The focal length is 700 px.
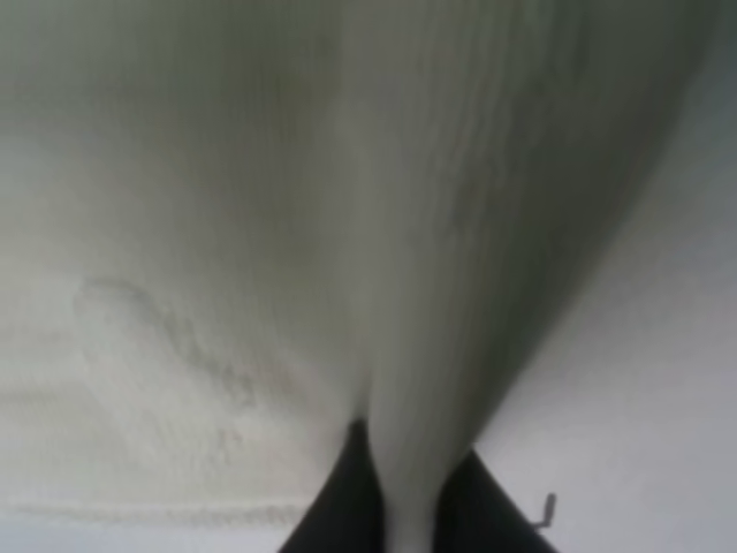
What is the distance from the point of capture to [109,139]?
93mm

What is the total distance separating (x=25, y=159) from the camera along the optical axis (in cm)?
9.5

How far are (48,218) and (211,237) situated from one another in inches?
0.90

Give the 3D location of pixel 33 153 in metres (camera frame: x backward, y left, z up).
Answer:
(-0.095, 0.045, 0.016)

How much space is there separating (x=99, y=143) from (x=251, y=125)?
2.0 cm

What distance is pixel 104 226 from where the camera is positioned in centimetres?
10.2

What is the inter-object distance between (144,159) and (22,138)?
16 mm

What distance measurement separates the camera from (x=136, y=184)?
97 millimetres

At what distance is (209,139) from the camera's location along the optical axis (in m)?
0.093

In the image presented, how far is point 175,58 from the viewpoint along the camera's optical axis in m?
0.086

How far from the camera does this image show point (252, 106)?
90 mm

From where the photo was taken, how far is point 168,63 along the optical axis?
8.7 centimetres

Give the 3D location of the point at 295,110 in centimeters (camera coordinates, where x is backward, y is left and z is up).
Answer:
(-9.1, 0.9, 2.1)

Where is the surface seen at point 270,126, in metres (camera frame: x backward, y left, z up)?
(-0.092, 0.013, 0.019)

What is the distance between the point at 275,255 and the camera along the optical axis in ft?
0.345

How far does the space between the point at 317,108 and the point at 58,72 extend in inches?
1.26
